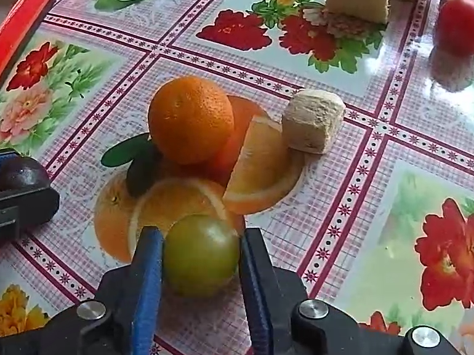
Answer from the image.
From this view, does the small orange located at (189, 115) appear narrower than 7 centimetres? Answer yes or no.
yes
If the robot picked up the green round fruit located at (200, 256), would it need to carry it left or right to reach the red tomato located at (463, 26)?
right
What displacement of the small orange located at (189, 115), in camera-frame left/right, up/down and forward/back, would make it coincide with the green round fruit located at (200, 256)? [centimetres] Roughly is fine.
right: 0 centimetres, down: 4 centimetres and back: 3 centimetres
